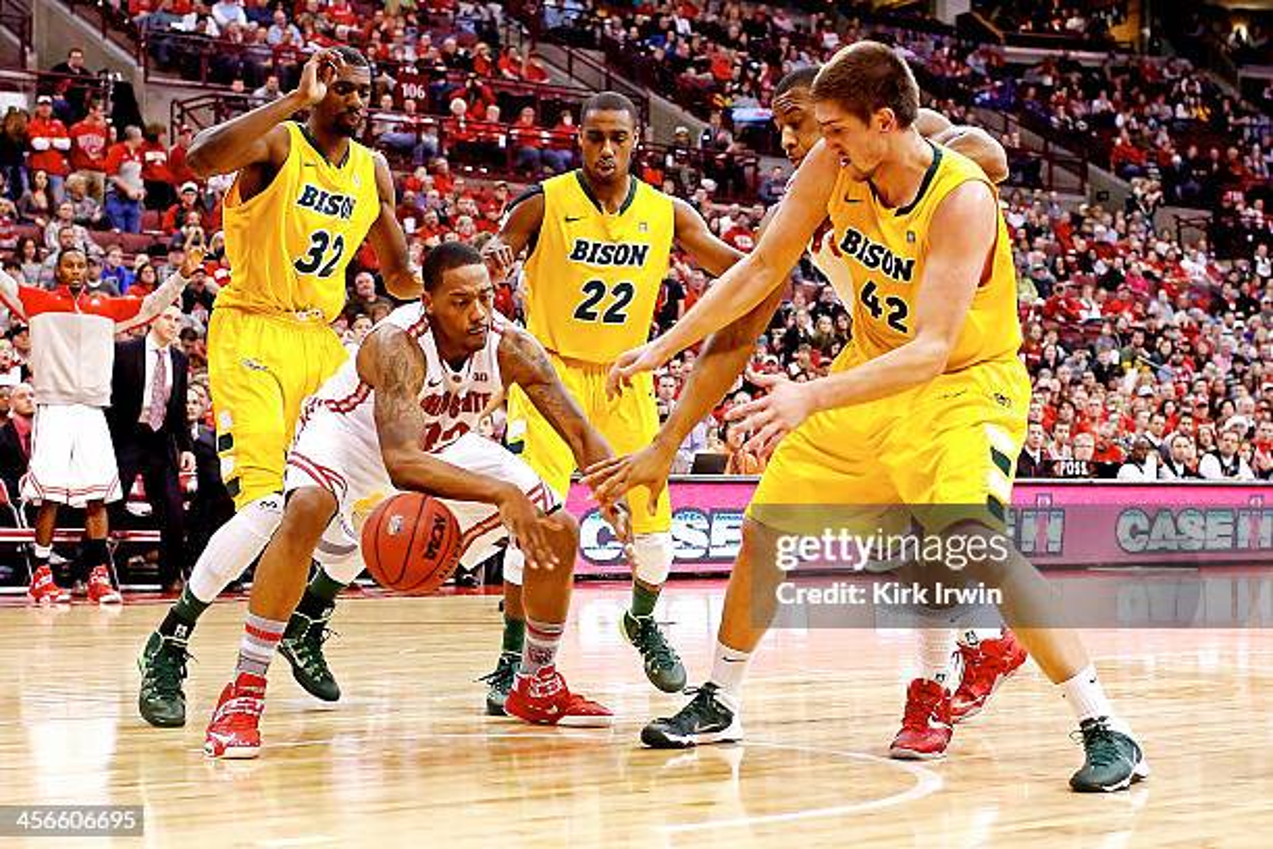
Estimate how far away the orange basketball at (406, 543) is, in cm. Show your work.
Endpoints: (411, 491), (411, 595)
Real span: about 30.1 cm
Span in the image = 595 - 491 = 104 px
Focal length: about 1850 px
Distance from the camera = focal length * real span / span in the image = 1850 * 30.1 / 104 = 535.4 cm
